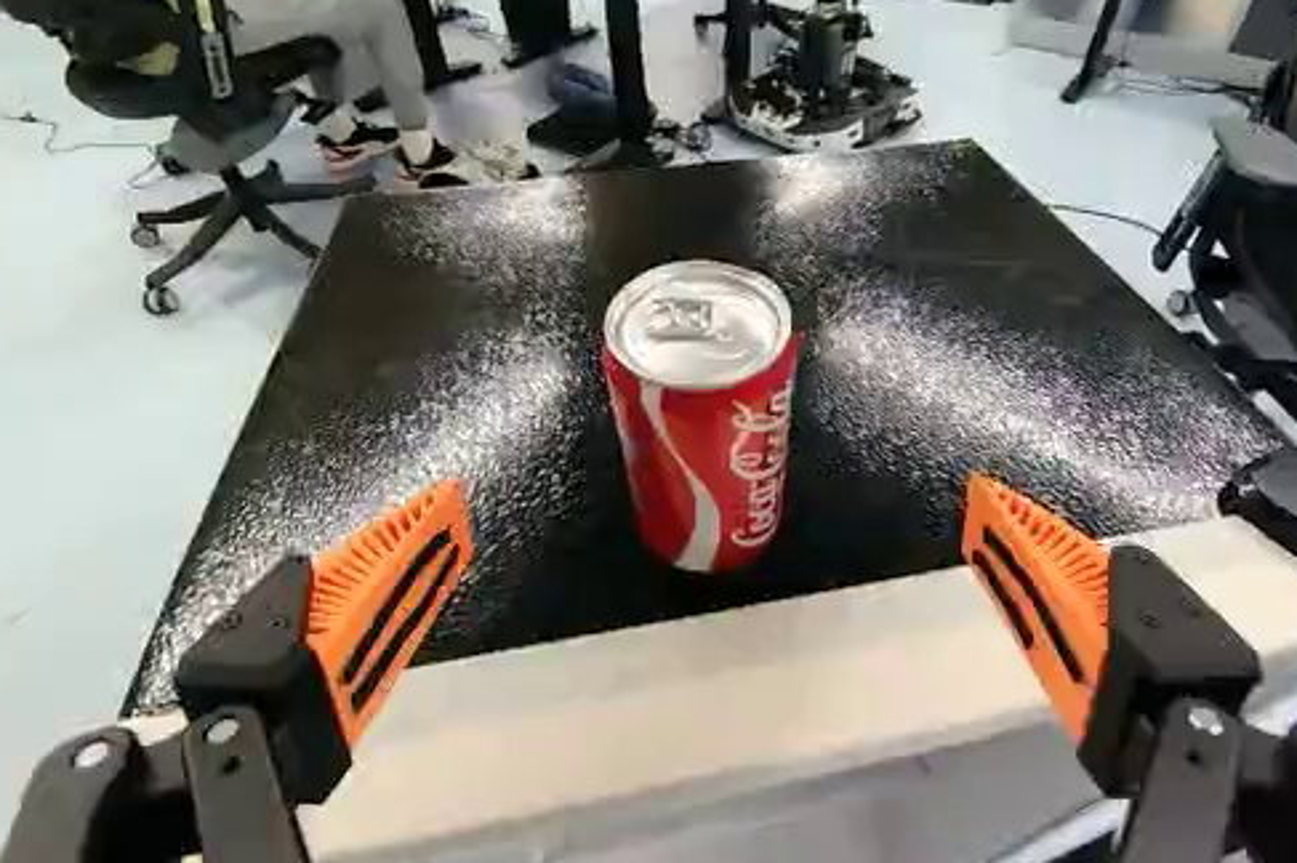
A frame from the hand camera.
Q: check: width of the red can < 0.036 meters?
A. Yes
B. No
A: B. No
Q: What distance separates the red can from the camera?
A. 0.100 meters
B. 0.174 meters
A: B. 0.174 meters
